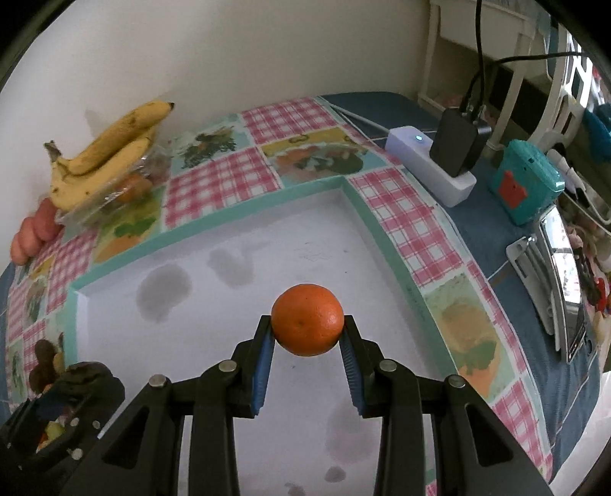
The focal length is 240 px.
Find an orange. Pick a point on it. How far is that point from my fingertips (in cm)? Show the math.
Where the fingertips would meet: at (306, 326), depth: about 12.9 cm
Orange: at (306, 314), depth: about 10.0 cm
Ahead = object depth - fingertip depth = 10.0 - 12.9 = -2.9 cm
Right of the fingertips: about 0.0 cm
Down from the fingertips: about -1.4 cm
Total distance = sqrt(ahead^2 + right^2 + down^2) = sqrt((-2.9)^2 + 0.0^2 + (-1.4)^2) = 3.2 cm
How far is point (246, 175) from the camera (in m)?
0.231
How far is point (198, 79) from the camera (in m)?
0.251
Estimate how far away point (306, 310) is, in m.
0.101
